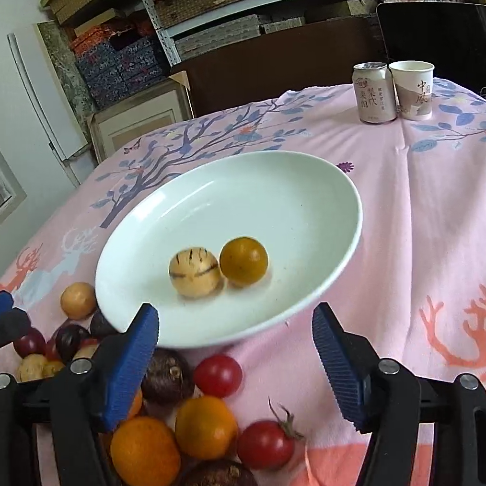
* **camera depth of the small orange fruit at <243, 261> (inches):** 8.5
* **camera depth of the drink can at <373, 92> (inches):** 14.5
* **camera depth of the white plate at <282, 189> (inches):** 12.6
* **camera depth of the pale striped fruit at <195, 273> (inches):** 9.2
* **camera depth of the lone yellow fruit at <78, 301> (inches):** 10.7
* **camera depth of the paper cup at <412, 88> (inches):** 13.2
